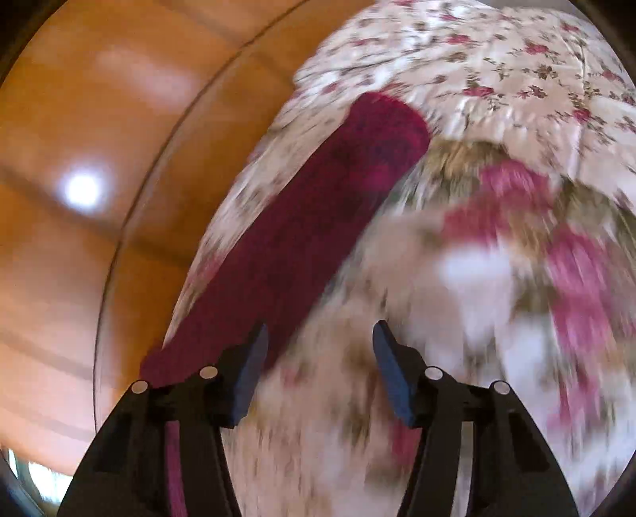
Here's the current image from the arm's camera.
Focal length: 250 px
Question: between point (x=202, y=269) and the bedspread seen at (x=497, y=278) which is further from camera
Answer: Point (x=202, y=269), by depth.

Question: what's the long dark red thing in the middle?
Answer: It looks like a long strip of folded or rolled fabric, maybe a towel.

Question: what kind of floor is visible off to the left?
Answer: It's a shiny orange-brown floor with visible seams, likely tile.

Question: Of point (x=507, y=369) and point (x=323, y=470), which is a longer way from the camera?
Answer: Point (x=323, y=470) is more distant.

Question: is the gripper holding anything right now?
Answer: No, the jaws are open and don't appear to be gripping anything.

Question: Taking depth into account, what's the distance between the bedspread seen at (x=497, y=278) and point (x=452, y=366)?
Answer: That's roughly 4.4 centimeters.

